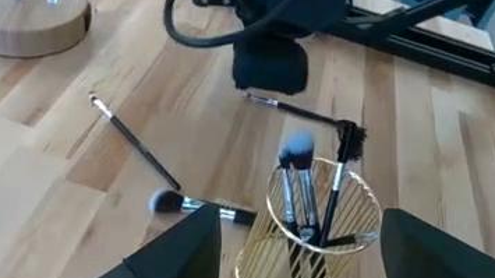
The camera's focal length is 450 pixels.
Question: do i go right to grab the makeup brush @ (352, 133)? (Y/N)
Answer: Y.

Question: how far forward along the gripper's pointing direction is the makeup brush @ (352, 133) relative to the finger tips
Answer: 199 millimeters.

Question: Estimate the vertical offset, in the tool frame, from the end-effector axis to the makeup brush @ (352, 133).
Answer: 39 millimeters down.

